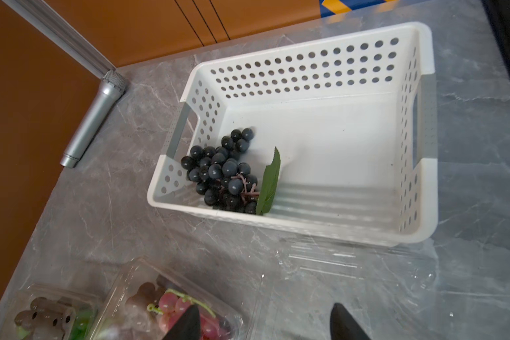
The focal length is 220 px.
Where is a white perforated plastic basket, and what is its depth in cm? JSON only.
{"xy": [336, 99], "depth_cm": 32.2}
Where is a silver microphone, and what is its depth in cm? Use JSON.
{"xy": [112, 87], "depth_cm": 51.7}
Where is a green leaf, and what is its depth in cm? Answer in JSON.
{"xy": [270, 174], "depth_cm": 25.2}
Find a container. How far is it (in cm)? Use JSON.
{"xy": [130, 329], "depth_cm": 24.4}
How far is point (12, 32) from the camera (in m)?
0.484
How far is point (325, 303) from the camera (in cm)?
24.4
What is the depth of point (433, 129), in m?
0.181
